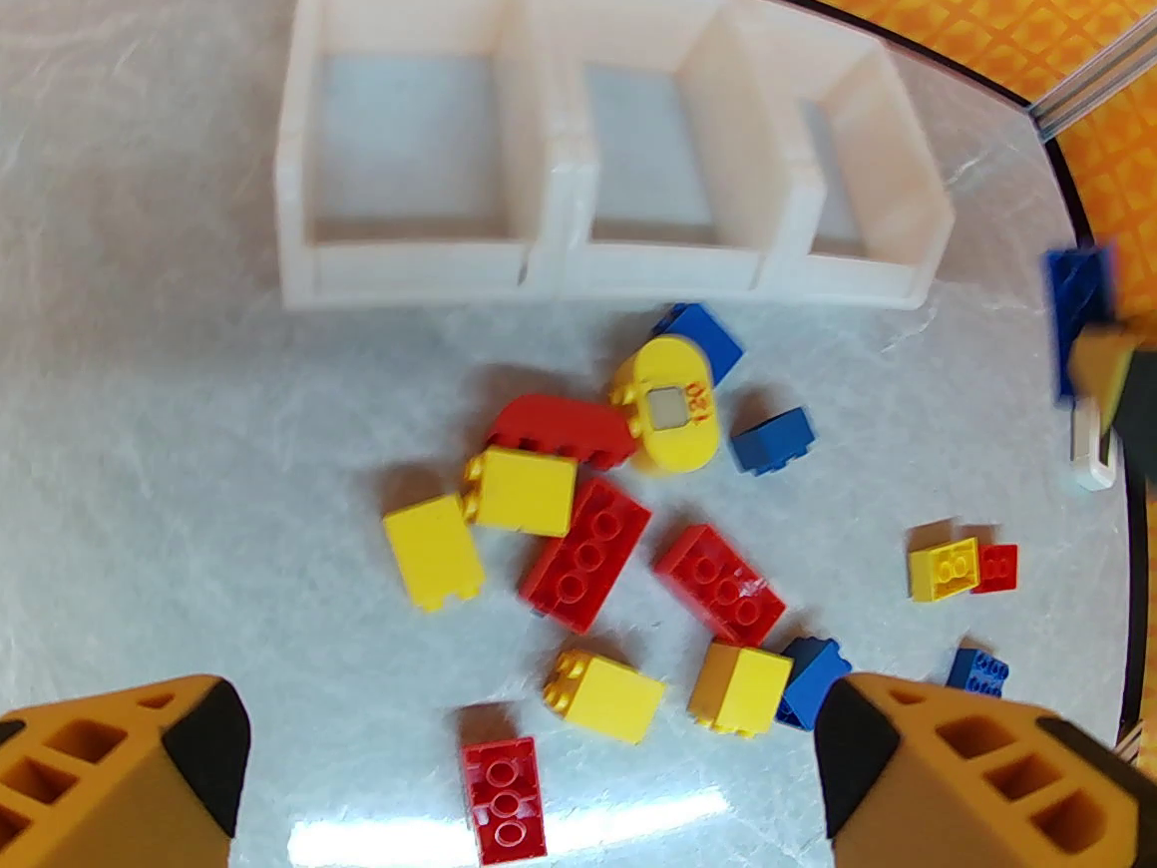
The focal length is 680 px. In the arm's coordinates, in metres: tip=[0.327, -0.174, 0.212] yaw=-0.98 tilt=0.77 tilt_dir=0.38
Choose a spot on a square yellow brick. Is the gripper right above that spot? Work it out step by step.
Square yellow brick: at (521, 490)
Spot straight below the gripper: (390, 606)
Gap right in the image ≈ 0.052 m
Gap up in the image ≈ 0.051 m
Image right, in the arm's axes = (cos(yaw), sin(yaw)) = (cos(-0.98), sin(-0.98)) = (0.557, -0.830)
Image up, in the arm's axes = (-sin(yaw), cos(yaw)) = (0.830, 0.557)
Move = gap right · image right + gap up · image up = 0.052 · (0.557, -0.830) + 0.051 · (0.830, 0.557) = (0.071, -0.015) m
Goal = tip + move = (0.327, -0.174) + (0.071, -0.015) = (0.398, -0.189) m
Length of the move = √(0.071² + (-0.015)²) = 0.073 m
Lined up (within 0.02 m)? 0.073 ≥ 0.02, so no
